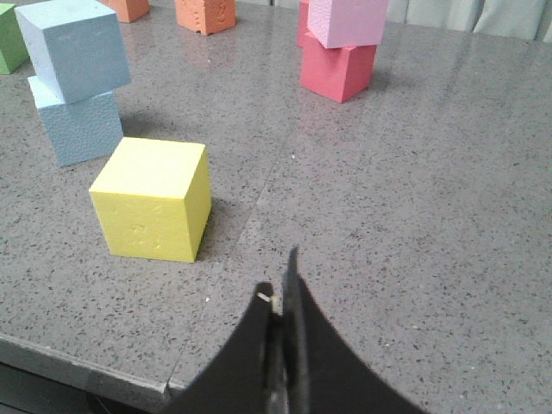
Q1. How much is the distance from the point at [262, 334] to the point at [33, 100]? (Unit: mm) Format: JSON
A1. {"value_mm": 474}

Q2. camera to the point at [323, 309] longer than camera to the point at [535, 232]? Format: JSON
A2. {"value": false}

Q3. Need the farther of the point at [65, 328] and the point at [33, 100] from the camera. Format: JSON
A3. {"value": "point at [33, 100]"}

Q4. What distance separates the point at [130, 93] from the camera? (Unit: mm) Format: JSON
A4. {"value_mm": 481}

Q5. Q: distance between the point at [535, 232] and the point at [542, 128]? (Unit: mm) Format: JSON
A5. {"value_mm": 175}

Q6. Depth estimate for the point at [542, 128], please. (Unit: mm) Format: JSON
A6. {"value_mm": 456}

